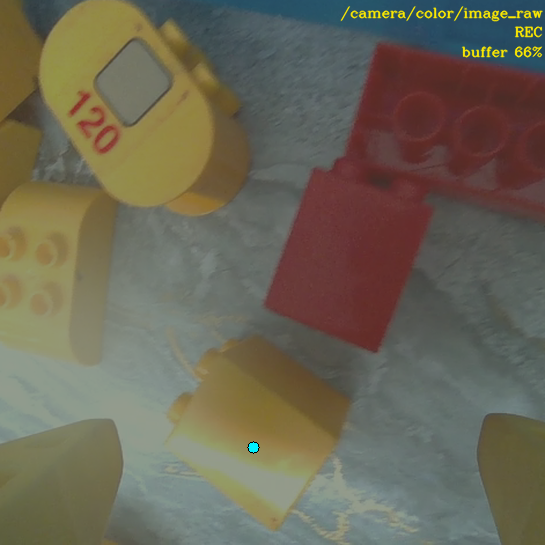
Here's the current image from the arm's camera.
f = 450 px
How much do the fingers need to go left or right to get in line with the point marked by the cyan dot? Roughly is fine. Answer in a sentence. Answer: The sideways correction needed to align the end effector with the point marked by the cyan dot is 12 mm to the left.
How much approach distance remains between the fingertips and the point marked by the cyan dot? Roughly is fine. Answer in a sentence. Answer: The point marked by the cyan dot lies ahead of the gripper tips, along the gripper axis, by 17 mm.
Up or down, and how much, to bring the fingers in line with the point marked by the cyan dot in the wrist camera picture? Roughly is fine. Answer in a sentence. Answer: From the hand camera's perspective, the point marked by the cyan dot is offset from the gripper centerline by 20 mm down.
